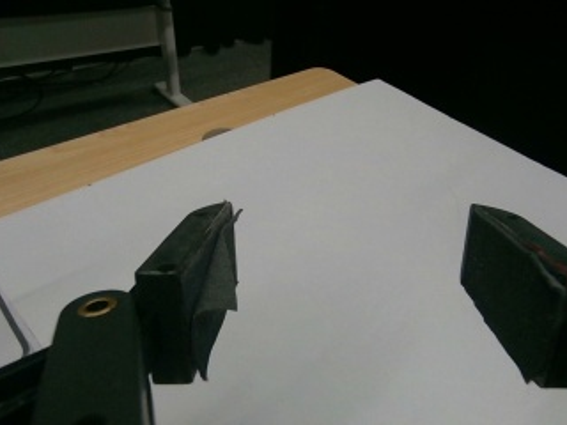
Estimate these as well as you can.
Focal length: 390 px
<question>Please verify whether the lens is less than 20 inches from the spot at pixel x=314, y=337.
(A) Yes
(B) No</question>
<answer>(A) Yes</answer>
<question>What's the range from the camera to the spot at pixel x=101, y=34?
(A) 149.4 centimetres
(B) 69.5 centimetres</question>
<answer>(A) 149.4 centimetres</answer>
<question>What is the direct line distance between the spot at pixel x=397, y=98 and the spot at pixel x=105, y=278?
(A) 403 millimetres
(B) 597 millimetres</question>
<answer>(A) 403 millimetres</answer>
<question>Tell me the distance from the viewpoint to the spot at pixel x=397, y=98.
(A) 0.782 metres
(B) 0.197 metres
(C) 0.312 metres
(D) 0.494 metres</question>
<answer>(D) 0.494 metres</answer>
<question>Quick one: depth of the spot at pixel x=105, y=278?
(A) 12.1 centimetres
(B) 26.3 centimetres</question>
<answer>(B) 26.3 centimetres</answer>
